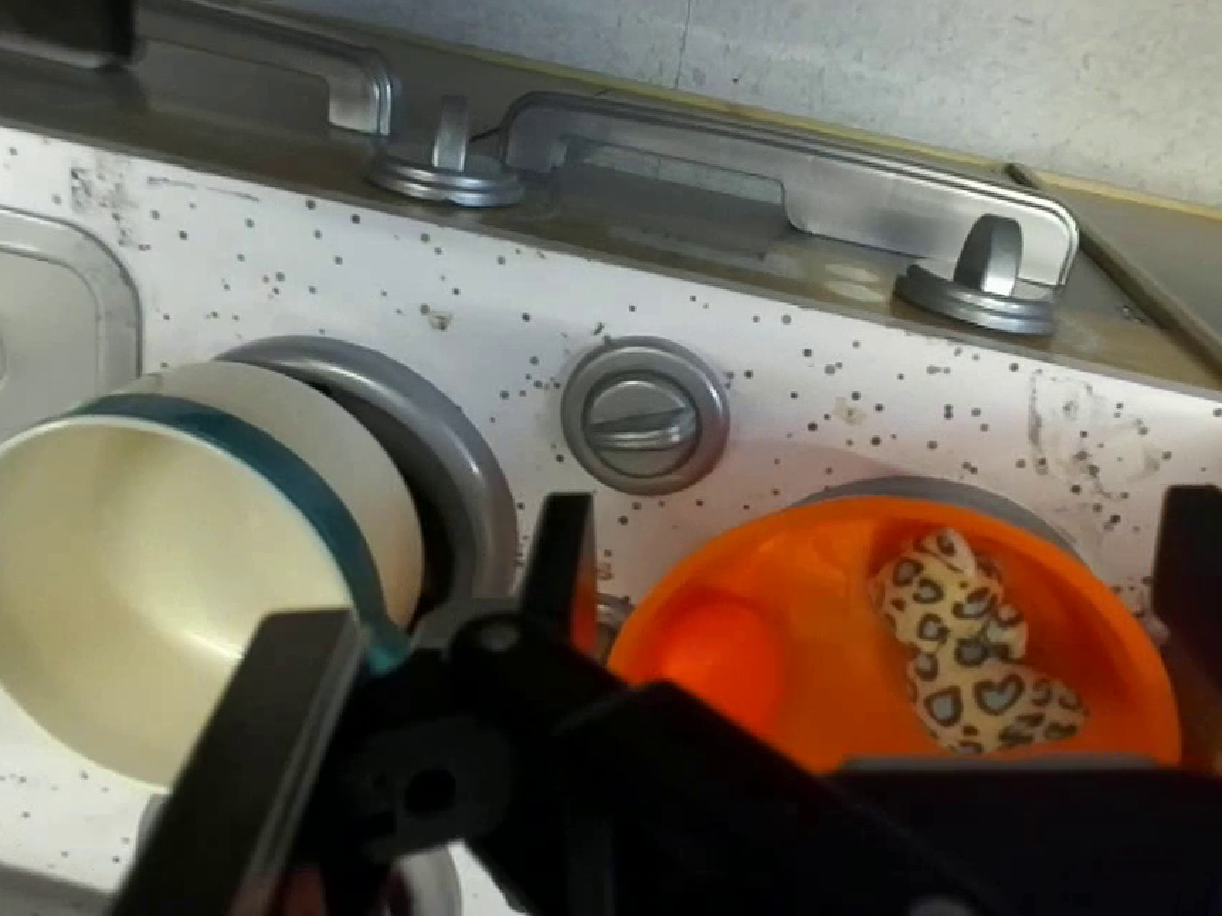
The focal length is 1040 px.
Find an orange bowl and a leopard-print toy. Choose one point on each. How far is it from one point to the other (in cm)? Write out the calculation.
Orange bowl: pixel (821, 705), depth: about 34.3 cm
Leopard-print toy: pixel (981, 669), depth: about 28.6 cm
Offset in the image plane: about 4.6 cm
Depth offset = 34.3 - 28.6 = 5.7 cm
Total distance = sqrt(offset in the image plane^2 + depth offset^2) = sqrt(4.6^2 + 5.7^2) = 7.3 cm
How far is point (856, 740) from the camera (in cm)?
34.5
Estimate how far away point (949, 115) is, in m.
0.84
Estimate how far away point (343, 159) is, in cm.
36.8
